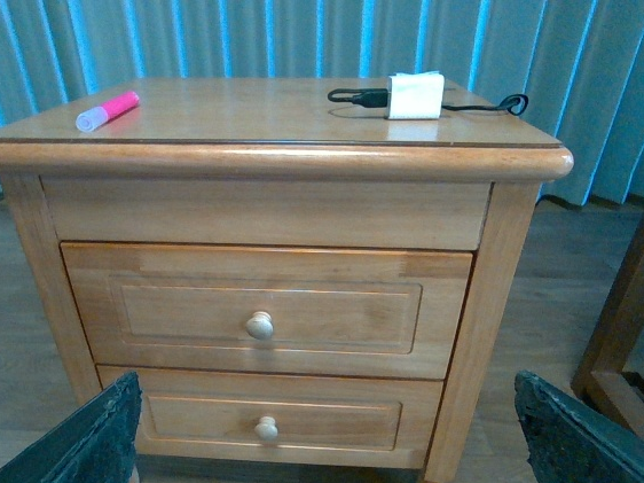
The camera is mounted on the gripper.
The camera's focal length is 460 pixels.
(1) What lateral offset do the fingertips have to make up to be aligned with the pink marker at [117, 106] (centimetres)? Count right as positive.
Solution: -16.7
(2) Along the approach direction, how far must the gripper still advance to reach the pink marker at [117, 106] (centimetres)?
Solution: 38.1
